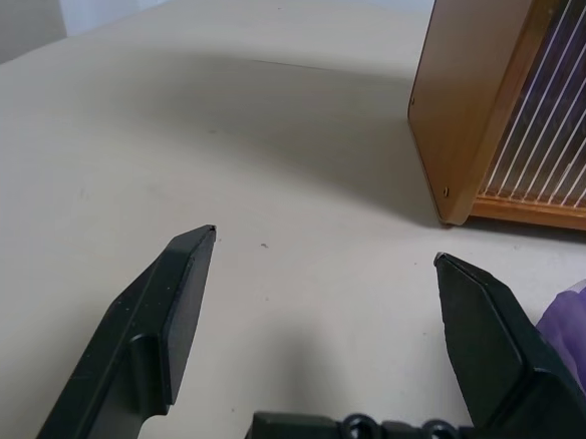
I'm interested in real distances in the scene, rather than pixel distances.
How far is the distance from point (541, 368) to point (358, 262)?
121 millimetres

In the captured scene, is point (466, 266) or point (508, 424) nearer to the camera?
point (508, 424)

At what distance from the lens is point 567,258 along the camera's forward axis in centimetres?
19.3

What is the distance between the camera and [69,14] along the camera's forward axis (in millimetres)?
573

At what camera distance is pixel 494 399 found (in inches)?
2.89

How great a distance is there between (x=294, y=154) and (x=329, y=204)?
0.167 ft

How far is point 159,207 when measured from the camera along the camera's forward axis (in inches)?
8.21

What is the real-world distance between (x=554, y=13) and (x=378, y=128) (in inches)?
5.62

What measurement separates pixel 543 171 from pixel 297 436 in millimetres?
194

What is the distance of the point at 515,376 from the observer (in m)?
0.068

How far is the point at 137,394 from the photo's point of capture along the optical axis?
0.229 ft

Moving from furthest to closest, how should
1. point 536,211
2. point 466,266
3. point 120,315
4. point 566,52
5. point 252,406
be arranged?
point 536,211, point 566,52, point 252,406, point 466,266, point 120,315

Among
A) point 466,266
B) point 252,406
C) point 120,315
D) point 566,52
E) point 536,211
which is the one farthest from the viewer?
point 536,211

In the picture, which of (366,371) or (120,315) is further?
(366,371)

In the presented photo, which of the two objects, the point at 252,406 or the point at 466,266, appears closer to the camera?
the point at 466,266

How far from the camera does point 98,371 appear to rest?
2.39 inches

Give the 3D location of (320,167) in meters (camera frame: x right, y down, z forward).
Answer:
(0.017, -0.032, 0.243)

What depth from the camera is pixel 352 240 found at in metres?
0.198

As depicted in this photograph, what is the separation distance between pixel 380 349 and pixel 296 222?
8.2cm

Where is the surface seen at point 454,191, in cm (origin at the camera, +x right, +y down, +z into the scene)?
(8.3, -1.4, 20.2)

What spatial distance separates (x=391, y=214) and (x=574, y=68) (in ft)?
0.340

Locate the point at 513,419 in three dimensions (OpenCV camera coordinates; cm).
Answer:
(4.0, 3.7, 7.1)

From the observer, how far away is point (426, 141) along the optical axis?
0.822 ft
